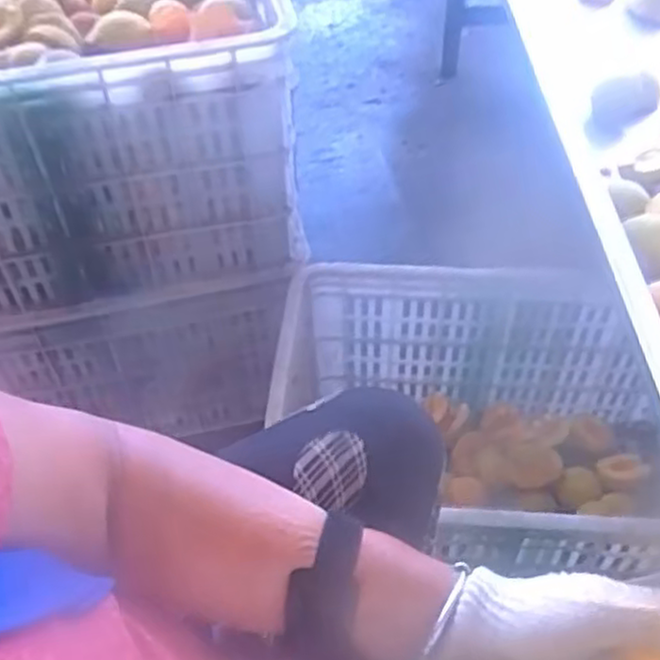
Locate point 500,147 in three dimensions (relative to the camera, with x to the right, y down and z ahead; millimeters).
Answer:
(333, -338, 1551)

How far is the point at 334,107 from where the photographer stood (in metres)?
1.620

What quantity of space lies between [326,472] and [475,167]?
112.5 centimetres

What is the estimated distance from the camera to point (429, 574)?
1.196 ft

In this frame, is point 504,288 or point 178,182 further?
point 504,288

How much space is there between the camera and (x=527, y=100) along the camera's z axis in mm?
1611

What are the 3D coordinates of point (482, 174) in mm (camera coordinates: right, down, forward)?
(292, -279, 1507)

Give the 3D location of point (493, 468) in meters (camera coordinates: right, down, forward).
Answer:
(0.223, 0.193, 0.988)

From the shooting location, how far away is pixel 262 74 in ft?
2.430

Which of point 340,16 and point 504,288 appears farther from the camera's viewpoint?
point 340,16

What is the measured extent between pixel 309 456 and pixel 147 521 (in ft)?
0.608

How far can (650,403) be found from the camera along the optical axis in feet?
3.294

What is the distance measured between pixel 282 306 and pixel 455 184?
688 mm

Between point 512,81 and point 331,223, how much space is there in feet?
1.751

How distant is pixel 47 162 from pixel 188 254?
0.566ft

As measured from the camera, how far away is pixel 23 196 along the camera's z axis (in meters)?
0.771

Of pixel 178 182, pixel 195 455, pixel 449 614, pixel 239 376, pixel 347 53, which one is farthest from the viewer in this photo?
pixel 347 53

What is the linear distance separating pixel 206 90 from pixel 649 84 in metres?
0.488

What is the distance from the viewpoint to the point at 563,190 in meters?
1.444

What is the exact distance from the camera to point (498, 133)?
1.582 m

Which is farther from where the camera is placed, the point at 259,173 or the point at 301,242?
the point at 301,242

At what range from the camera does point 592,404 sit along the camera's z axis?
1.028 m

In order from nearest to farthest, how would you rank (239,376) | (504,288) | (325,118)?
1. (504,288)
2. (239,376)
3. (325,118)
